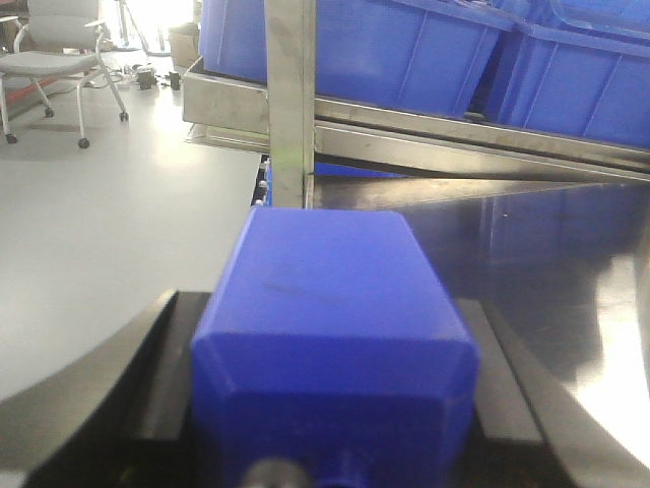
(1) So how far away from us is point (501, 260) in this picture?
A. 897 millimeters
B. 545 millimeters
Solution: B
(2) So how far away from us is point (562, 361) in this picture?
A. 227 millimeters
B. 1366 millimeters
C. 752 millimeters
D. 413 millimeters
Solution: D
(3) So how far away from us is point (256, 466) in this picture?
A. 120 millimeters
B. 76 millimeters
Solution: B
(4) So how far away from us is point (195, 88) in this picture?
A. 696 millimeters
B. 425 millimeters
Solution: A
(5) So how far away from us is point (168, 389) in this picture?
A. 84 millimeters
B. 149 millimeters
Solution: A
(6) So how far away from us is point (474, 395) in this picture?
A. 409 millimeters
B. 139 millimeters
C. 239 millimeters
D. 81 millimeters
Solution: D
